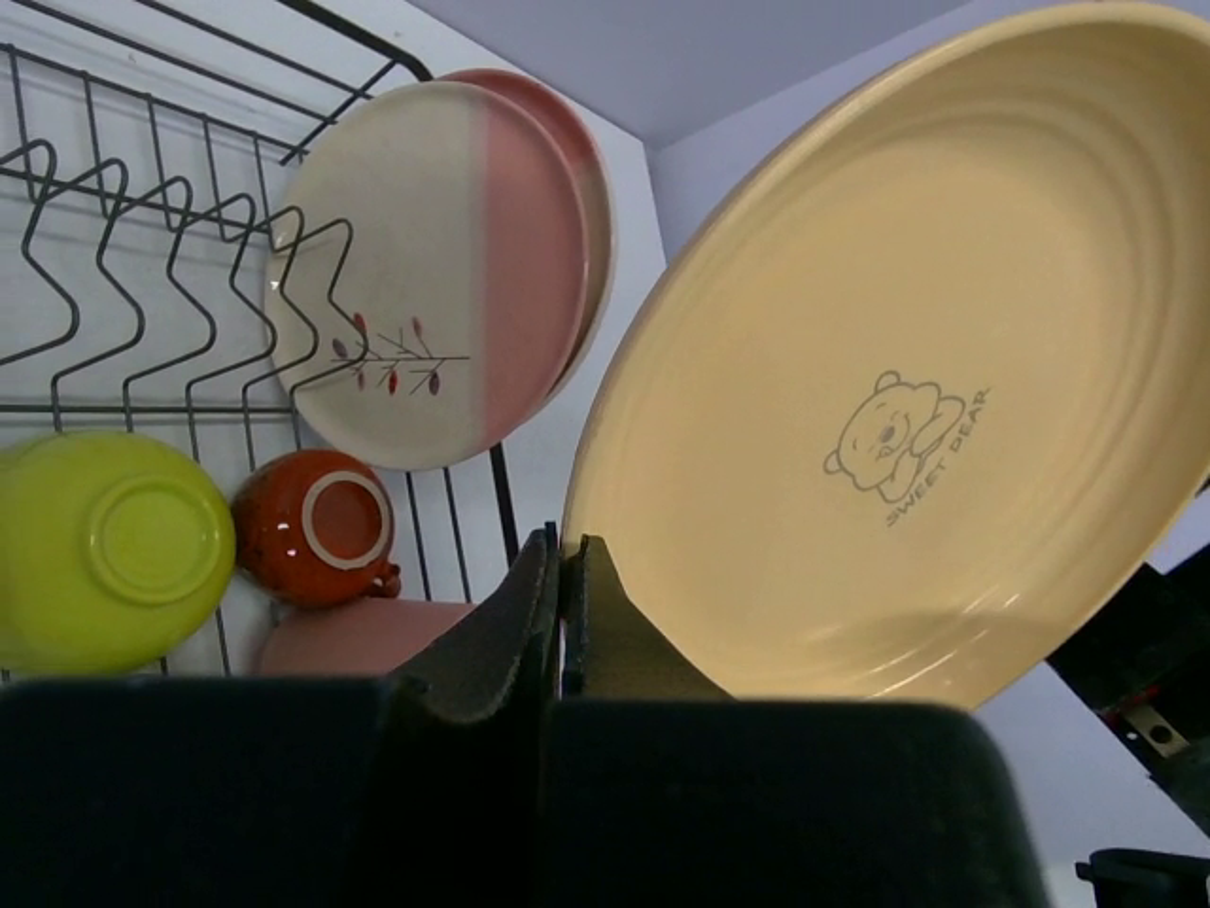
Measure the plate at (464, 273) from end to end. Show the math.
Physical size ≈ 20.8 cm
Endpoints: (426, 84), (426, 468)
Size in pixels = 468 - 84 = 384 px
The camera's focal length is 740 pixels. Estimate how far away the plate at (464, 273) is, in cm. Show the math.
Distance = focal length * physical size / size in pixels = 740 * 20.8 / 384 = 40.1 cm
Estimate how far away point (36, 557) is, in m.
0.271
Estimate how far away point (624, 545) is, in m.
0.168
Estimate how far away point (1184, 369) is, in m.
0.205
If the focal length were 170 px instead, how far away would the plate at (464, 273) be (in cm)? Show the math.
Distance = focal length * physical size / size in pixels = 170 * 20.8 / 384 = 9.2 cm
